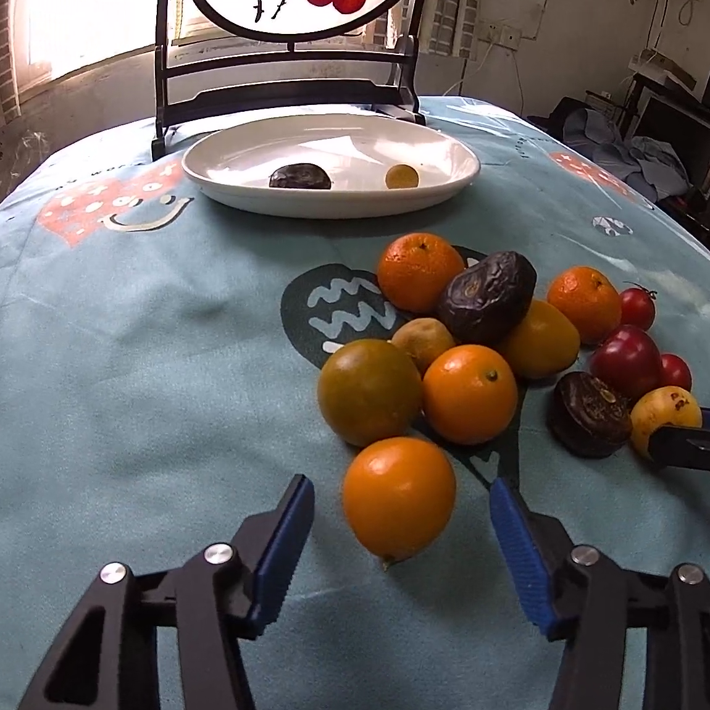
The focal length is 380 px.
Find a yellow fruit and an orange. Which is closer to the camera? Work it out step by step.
Yellow fruit: at (542, 344), depth ≈ 15.9 cm
Orange: at (470, 389), depth ≈ 12.8 cm
Depths: 12.8 < 15.9
Answer: orange
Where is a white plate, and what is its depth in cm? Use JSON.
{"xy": [357, 146], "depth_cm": 34.3}
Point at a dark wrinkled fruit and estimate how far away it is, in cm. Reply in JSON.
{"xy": [488, 299], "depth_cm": 14.4}
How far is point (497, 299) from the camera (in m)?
0.142
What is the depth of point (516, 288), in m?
0.144
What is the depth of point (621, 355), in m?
0.164
